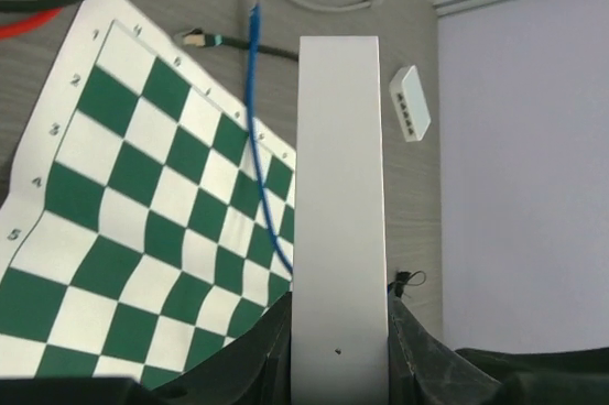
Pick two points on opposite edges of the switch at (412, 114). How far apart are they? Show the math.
Real size ≈ 11.2 cm
Opposite edges: (400, 71), (420, 139)
Size in the image = √((420 - 400)² + (139 - 71)²) = 71 px
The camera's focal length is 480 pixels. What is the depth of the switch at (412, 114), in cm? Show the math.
Depth = focal length · real size / size in the image = 480 · 11.2 / 71 = 75.7 cm
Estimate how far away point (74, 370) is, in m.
0.300
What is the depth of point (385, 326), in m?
0.111
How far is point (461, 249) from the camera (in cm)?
93.0
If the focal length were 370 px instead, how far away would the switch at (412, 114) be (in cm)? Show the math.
Depth = focal length · real size / size in the image = 370 · 11.2 / 71 = 58.4 cm
